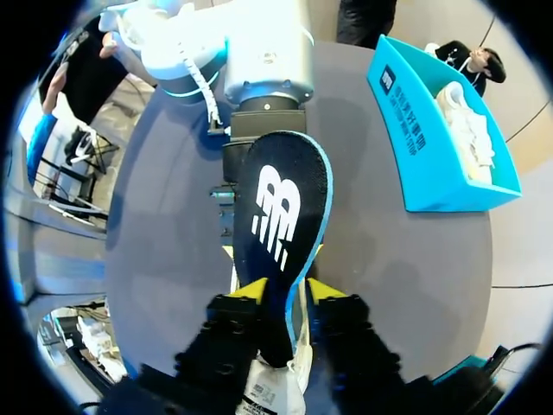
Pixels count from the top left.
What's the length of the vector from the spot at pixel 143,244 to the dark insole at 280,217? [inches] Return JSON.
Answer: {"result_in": 12.8}
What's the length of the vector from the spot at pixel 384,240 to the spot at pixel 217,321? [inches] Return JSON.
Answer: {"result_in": 10.3}
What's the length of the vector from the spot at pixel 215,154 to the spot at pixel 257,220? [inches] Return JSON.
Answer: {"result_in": 9.6}
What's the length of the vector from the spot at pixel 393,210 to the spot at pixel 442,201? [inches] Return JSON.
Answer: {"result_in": 3.5}
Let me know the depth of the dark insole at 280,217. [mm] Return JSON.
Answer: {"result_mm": 100}
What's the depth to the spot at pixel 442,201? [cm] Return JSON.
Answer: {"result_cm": 19.4}
